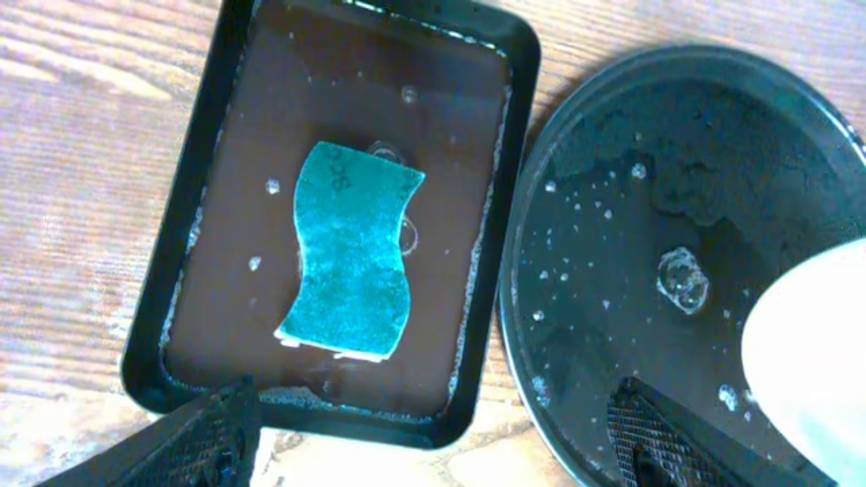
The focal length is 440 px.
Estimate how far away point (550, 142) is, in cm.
30.2
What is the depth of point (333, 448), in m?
0.272
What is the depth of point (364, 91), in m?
0.284
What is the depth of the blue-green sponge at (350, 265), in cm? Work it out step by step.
Actual size ≈ 11.7 cm
Edge pixels: (339, 354), (365, 152)
Apparent size = √((365 − 339)² + (354 − 152)²) = 204 px
Distance from the camera = focal length × actual size ÷ apparent size = 440 × 11.7 ÷ 204 = 25.2 cm
